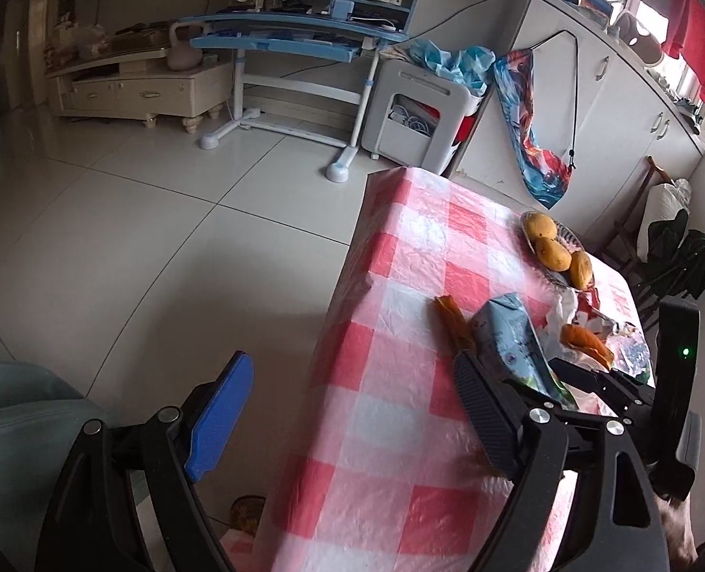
Q: distance from camera to point (324, 283)?
A: 792 mm
Q: Which of point (388, 356) and point (416, 118) is at the front, depth-wise?
A: point (388, 356)
Q: Quick one: depth of point (563, 285)?
A: 327 mm
